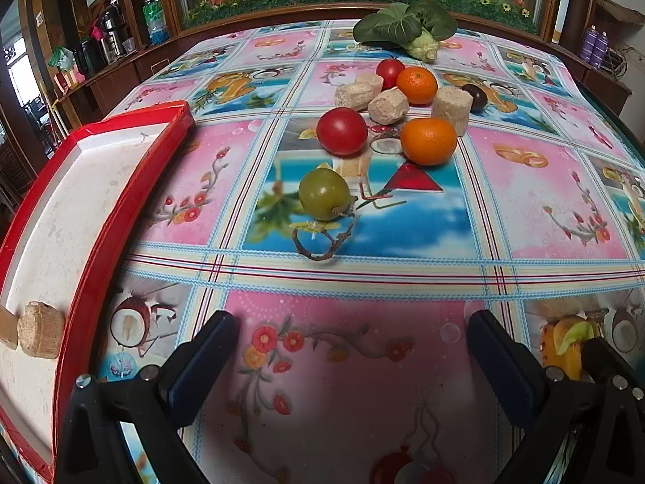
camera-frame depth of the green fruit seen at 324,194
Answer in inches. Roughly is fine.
5in
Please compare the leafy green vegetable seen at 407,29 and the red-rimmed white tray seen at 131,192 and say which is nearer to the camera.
The red-rimmed white tray
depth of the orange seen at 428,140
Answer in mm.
146mm
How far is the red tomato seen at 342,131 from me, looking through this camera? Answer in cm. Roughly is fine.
16cm
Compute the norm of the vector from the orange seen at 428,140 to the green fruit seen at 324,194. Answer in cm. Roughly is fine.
7cm
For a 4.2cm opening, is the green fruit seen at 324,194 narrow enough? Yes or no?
Yes
